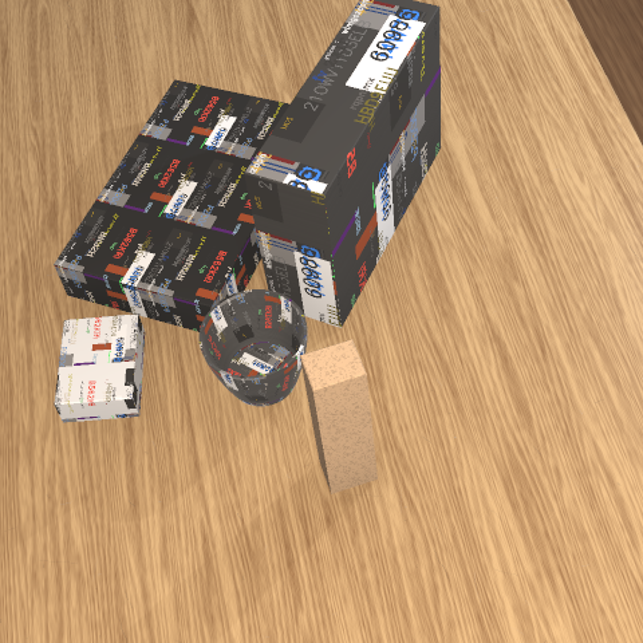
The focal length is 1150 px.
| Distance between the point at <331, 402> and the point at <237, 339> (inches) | 6 in |
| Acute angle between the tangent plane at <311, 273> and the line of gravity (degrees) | 0° |
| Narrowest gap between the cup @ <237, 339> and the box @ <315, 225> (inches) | 1 in |
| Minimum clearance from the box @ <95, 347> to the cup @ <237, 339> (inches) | 2 in |
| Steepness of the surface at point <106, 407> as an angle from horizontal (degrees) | 89° |
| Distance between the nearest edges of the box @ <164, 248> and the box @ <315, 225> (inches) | 1 in |
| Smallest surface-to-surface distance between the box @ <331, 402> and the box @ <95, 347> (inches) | 5 in |
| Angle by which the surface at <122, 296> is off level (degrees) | 90° |
